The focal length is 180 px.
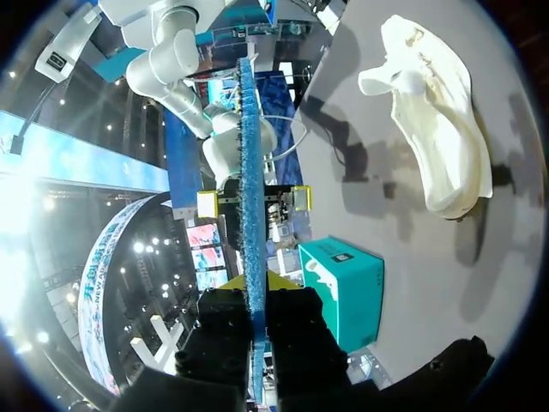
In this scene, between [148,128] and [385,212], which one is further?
[148,128]

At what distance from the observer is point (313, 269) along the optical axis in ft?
2.048

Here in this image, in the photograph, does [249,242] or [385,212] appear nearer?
[249,242]

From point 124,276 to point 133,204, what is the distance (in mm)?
2197

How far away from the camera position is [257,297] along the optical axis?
6.7cm

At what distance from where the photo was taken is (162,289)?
5.096 metres

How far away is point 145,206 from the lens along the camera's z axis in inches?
191.34

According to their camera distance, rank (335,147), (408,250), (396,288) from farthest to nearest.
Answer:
(335,147) → (396,288) → (408,250)

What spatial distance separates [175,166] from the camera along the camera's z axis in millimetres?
2271

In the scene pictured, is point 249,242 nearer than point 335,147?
Yes

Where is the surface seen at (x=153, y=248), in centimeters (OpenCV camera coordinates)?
(-392.4, 146.7, 518.9)

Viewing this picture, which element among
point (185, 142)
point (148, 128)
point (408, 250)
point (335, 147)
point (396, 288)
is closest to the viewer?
point (408, 250)

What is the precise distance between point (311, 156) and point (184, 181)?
6.662ft

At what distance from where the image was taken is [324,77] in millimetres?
453

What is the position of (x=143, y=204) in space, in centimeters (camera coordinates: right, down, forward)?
(-389.8, -2.5, 469.0)

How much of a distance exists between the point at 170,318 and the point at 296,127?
716.0 centimetres

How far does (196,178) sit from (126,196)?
4051 millimetres

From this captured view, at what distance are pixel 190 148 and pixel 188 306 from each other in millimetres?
6456

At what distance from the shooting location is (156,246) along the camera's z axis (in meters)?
5.347

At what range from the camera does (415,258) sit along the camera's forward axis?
259mm

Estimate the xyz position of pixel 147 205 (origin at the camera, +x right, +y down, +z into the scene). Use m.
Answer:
(-3.956, 0.002, 5.001)

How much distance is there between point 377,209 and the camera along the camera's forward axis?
38.5 centimetres

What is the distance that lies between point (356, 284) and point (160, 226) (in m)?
6.807
